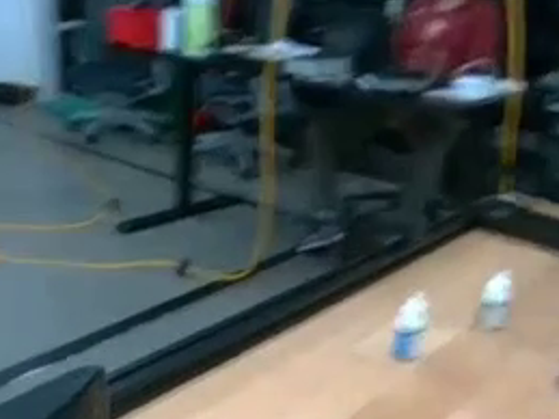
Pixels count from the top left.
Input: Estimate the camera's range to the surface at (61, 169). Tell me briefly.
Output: Approximately 10.3 ft.
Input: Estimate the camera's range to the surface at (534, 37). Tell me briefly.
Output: Approximately 7.6 ft.
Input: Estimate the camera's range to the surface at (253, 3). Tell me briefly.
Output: Approximately 9.0 ft.
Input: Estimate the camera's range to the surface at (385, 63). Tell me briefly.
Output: Approximately 7.8 ft.
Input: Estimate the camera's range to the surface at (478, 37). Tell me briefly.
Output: Approximately 7.5 ft.
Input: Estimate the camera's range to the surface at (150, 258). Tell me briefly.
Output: Approximately 7.9 ft.
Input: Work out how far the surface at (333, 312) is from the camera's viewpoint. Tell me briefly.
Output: It's roughly 1.9 ft from the lens.
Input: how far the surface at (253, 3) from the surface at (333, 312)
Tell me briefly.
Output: Approximately 7.7 ft.
